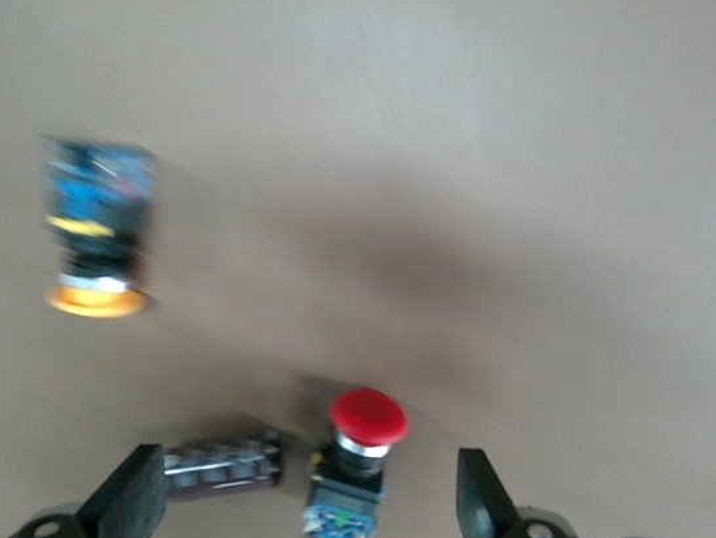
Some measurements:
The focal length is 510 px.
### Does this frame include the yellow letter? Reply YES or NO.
NO

